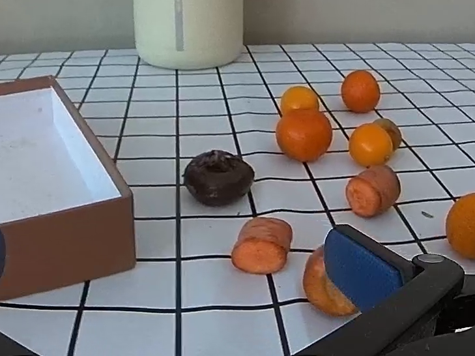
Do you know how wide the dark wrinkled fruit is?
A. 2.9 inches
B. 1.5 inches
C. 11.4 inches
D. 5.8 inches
B. 1.5 inches
